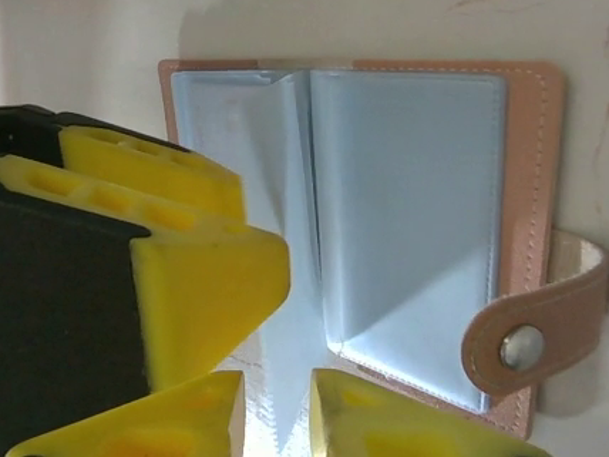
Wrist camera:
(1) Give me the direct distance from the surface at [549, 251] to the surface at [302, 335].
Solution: 9.7 centimetres.
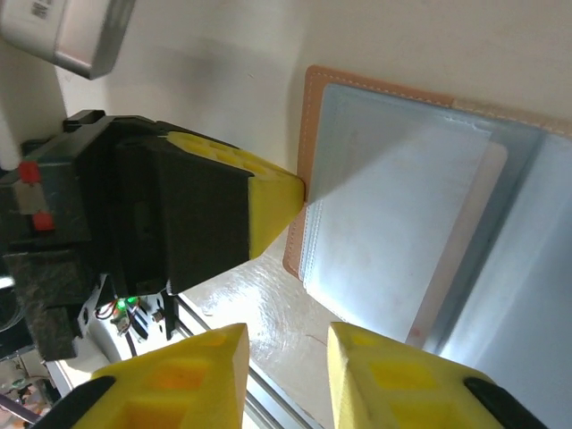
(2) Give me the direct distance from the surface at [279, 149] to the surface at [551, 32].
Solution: 10.8 centimetres.
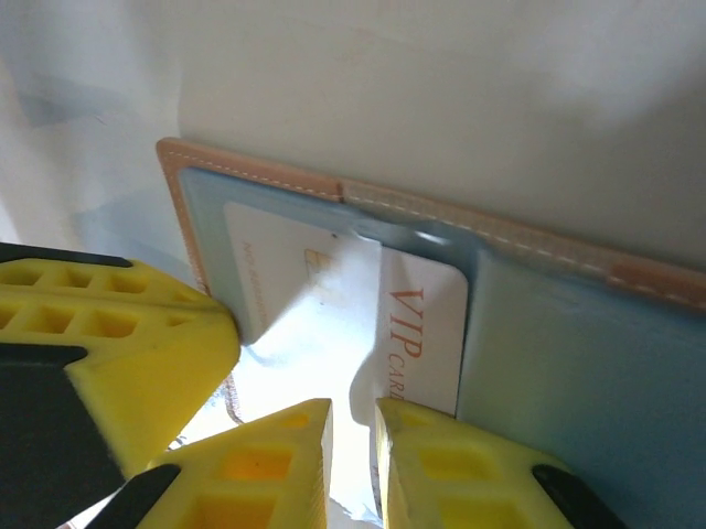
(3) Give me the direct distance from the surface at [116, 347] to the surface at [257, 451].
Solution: 4.4 centimetres.
